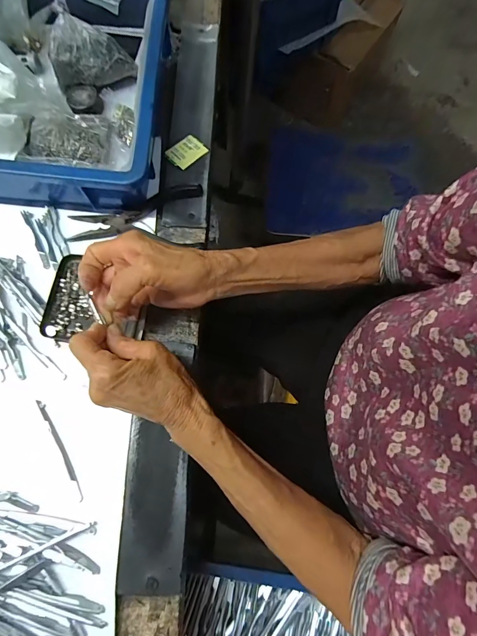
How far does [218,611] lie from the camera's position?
394 mm

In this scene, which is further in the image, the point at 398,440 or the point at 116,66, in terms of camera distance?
the point at 116,66

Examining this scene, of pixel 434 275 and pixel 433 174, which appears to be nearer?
pixel 434 275

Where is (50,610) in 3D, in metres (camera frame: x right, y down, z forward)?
(-0.155, 0.242, 0.264)

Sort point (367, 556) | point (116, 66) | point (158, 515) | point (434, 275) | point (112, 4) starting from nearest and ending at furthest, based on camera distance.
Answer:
1. point (367, 556)
2. point (158, 515)
3. point (434, 275)
4. point (112, 4)
5. point (116, 66)

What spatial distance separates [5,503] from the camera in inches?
11.55

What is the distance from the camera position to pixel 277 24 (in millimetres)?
1066

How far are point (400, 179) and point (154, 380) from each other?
1.20 meters

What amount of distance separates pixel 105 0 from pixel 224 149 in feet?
3.58

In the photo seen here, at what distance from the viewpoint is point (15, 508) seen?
11.50 inches

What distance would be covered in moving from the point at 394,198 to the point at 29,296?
1117mm

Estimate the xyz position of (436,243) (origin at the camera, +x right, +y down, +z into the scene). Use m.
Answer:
(0.163, -0.060, 0.293)

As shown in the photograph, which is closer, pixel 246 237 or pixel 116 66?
pixel 116 66

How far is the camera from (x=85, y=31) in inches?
15.98

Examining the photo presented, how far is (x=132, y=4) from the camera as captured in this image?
1.493 feet

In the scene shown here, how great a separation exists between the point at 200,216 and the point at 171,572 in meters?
0.36

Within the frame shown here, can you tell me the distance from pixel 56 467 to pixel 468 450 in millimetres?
335

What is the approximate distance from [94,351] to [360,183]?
1117 millimetres

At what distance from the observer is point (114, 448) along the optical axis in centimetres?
31.3

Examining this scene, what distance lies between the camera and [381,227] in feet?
1.11

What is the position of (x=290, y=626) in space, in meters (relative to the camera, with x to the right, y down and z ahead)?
(0.059, 0.360, 0.381)

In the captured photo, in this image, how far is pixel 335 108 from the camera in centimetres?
148.5

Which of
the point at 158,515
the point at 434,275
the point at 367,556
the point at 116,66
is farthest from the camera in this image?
the point at 116,66
